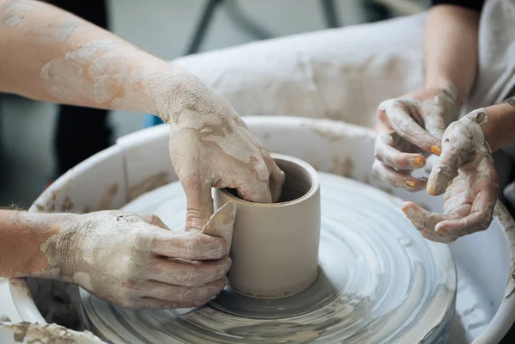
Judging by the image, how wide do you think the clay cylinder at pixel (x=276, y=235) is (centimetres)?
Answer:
Approximately 10.1cm.
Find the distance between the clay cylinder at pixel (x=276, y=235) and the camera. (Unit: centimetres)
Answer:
81.9cm or so.
